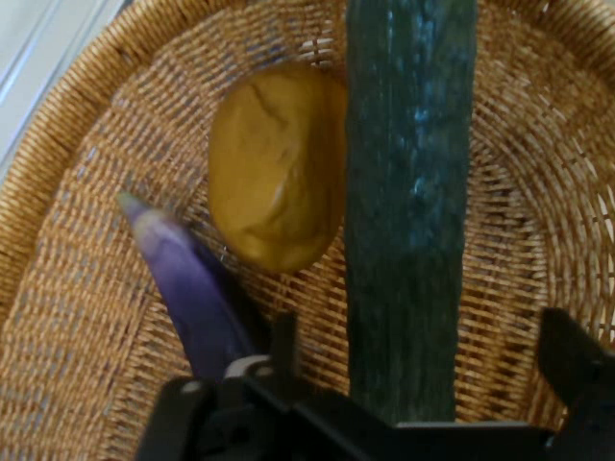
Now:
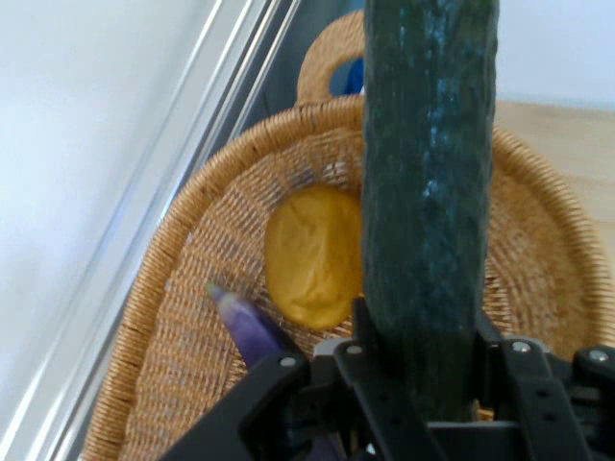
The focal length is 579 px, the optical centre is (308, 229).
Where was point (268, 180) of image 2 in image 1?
[220, 51]
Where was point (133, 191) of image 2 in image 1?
[22, 58]
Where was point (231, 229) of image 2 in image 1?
[160, 118]
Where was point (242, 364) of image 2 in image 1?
[163, 309]
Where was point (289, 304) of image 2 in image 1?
[241, 234]
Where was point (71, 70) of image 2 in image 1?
out of view
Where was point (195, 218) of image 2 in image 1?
[106, 93]
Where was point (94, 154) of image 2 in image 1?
out of view
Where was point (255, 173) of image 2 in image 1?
[201, 36]
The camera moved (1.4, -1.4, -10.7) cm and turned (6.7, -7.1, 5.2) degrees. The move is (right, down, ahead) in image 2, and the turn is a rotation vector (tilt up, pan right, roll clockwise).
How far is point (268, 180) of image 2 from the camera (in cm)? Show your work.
Match in image 1: (220, 51)
Lens distortion: small
Without the rotation = (220, 51) rotated by (-6.7, 7.1, -5.2) degrees = (282, 130)
Shift in y = 130 - 180 = -50 px
Pixels from centre = 130 - 229 = -99 px
Depth = (focal length × move down - pixels from centre × move ahead) / shift = (579 × (-1.4) - (-99) × (-10.7)) / (-50) = (-810.6 - 1059.3) / (-50) = -1869.9 / (-50) = 37.4 cm
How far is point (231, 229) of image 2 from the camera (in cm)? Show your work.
Match in image 1: (160, 118)
Lens distortion: small
Without the rotation = (160, 118) rotated by (-6.7, 7.1, -5.2) degrees = (230, 199)
Shift in y = 199 - 229 = -30 px
Pixels from centre = 199 - 229 = -30 px
Depth = (focal length × move down - pixels from centre × move ahead) / shift = (579 × (-1.4) - (-30) × (-10.7)) / (-30) = (-810.6 - 321) / (-30) = -1131.6 / (-30) = 37.7 cm
